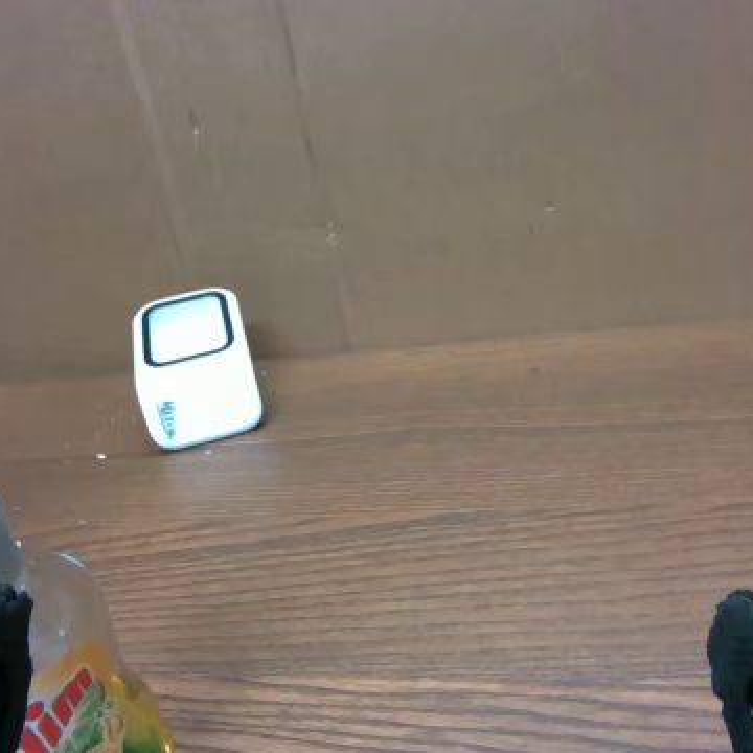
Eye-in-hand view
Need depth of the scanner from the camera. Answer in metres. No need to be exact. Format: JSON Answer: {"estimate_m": 0.53}
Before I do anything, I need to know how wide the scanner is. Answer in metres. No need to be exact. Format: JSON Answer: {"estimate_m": 0.09}
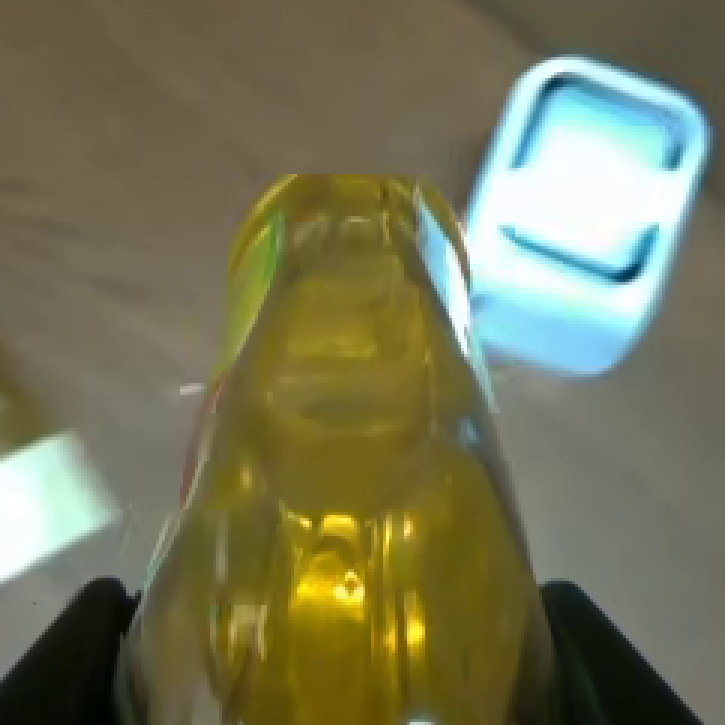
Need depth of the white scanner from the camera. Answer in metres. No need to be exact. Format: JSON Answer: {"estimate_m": 0.42}
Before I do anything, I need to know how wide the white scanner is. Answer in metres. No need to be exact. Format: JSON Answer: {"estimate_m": 0.09}
